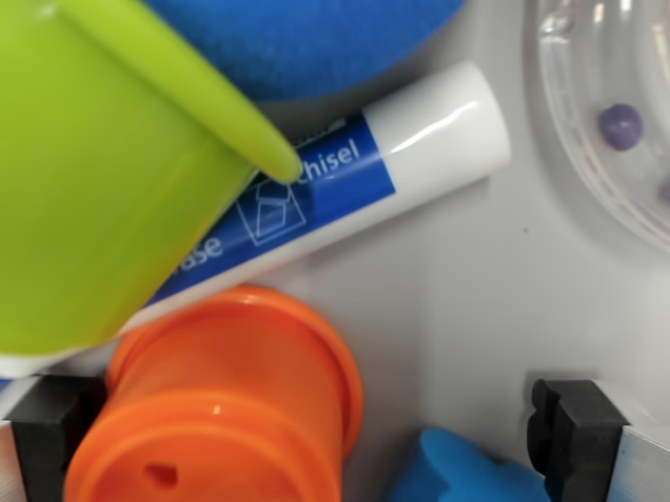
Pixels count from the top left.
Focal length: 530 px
[request] Let me know the depth of the surface at column 232, row 114. [cm] No need to be exact.
[reply] 5
[request] The surface at column 493, row 303 is how far from the camera? [cm] No need to be exact.
[reply] 10
[request] What's the range from the camera to the surface at column 579, row 199? [cm] No need to be exact.
[reply] 10
[request] depth from camera for the surface at column 250, row 303
[cm] No need to be exact.
[reply] 10
[request] What depth does the camera see the surface at column 511, row 112 at? [cm] No need to be exact.
[reply] 10
[request] how far apart the surface at column 511, row 112 and the surface at column 398, row 418
[cm] No need to be exact.
[reply] 6
